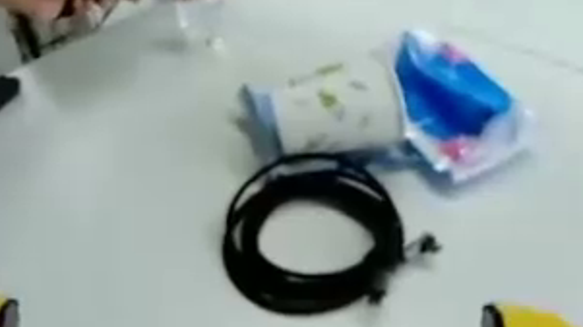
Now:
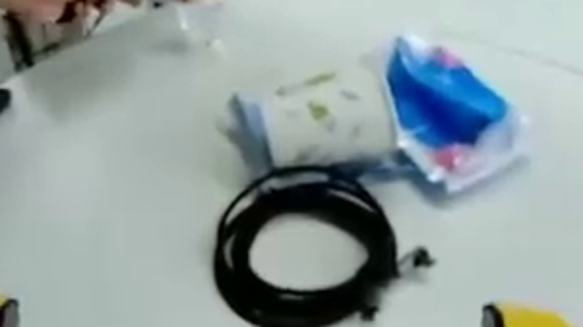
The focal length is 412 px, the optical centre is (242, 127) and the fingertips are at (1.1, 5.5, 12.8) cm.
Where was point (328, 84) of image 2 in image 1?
[336, 74]
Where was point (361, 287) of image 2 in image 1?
[369, 271]
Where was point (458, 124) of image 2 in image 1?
[463, 117]
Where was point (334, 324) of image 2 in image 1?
[342, 307]
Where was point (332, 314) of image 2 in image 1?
[341, 297]
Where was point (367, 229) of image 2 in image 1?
[374, 216]
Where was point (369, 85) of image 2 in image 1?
[378, 76]
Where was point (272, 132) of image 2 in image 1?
[281, 120]
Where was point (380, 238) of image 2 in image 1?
[387, 225]
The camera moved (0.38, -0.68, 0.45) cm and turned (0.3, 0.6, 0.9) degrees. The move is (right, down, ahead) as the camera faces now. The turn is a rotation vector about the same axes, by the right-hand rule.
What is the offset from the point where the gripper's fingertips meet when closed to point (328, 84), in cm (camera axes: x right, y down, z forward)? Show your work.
Same point in image 1: (336, 74)
Lens distortion: small
With the camera's turn undone = (336, 74) rotated by (-0.3, -0.6, -0.9) degrees = (331, 75)
Parallax in y = 75 - 84 = -9 px, too small to triangulate
Depth ≈ 26.2 cm
Right of the camera = (x - centre x) · depth / focal length = (328 - 242) · 26.2 / 412 = 5.5 cm
Down from the camera = (y - centre y) · depth / focal length = (84 - 127) · 26.2 / 412 = -2.7 cm
Offset = (right, down, depth) - fingertips = (5.5, -2.7, 26.2) - (1.1, 5.5, 12.8) = (4.4, -8.2, 13.4) cm
Between the fingers? no
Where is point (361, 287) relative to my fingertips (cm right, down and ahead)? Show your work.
Same point in image 1: (369, 271)
Lens distortion: too large to triangulate
Depth ≈ 20.1 cm
Right of the camera ≈ 6.3 cm
Down from the camera ≈ 8.5 cm
Offset = (right, down, depth) - fingertips = (6.3, 8.5, 20.1) - (1.1, 5.5, 12.8) = (5.2, 3.0, 7.3) cm
Between the fingers? no
